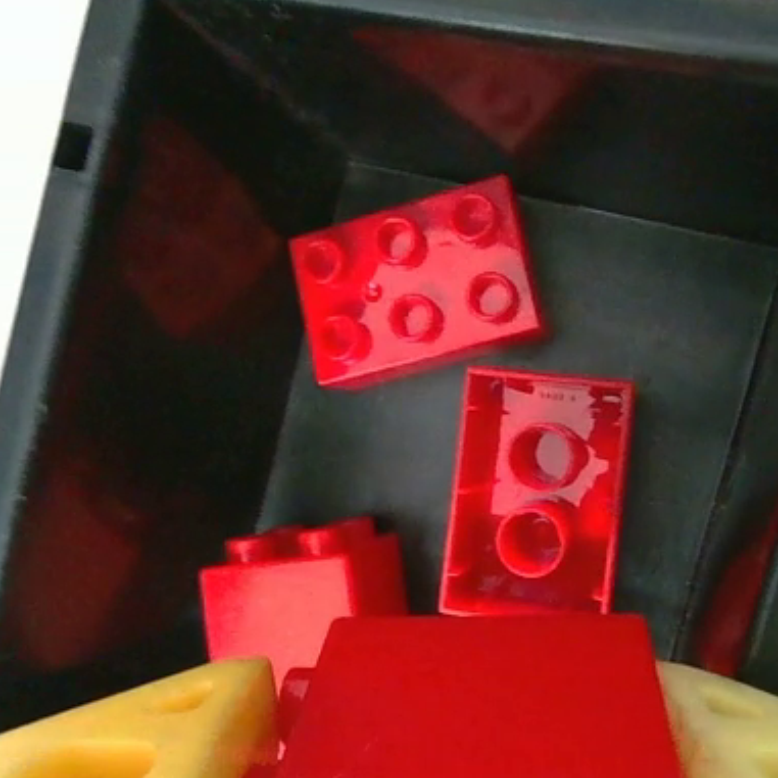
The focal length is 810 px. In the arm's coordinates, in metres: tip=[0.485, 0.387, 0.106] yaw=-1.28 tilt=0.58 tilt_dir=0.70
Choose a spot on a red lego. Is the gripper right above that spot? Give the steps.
Red lego: at (470, 752)
Where the gripper would land: (458, 701)
Gap right in the image: about 0.006 m
Gap up in the image: about 0.001 m
Image right, in the arm's axes = (cos(yaw), sin(yaw)) = (cos(-1.28), sin(-1.28)) = (0.287, -0.958)
Image up, in the arm's axes = (-sin(yaw), cos(yaw)) = (0.958, 0.287)
Move = gap right * image right + gap up * image up = 0.006 * (0.287, -0.958) + 0.001 * (0.958, 0.287) = (0.003, -0.005) m
Goal = tip + move = (0.485, 0.387) + (0.003, -0.005) = (0.488, 0.382) m
Distance to move = sqrt(0.003^2 + (-0.005)^2) = 0.006 m
Lined up (within 0.02 m)? 0.006 < 0.02, so yes
